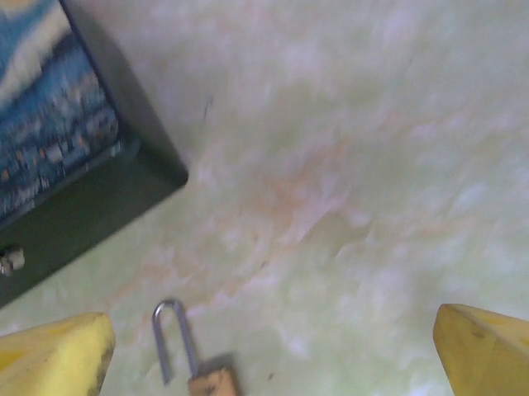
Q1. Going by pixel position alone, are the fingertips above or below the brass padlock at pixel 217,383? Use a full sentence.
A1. The fingertips appear above the brass padlock at pixel 217,383 in the 2D image.

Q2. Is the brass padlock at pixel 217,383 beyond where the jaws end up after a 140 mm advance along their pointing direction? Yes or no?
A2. No.

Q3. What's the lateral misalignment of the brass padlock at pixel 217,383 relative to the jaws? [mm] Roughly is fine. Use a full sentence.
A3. To be in line with the brass padlock at pixel 217,383, the fingertips should slide 33 mm to the left.

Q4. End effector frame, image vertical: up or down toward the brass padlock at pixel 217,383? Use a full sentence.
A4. Per the wrist feed, pointing the jaws at the brass padlock at pixel 217,383 needs a move down.

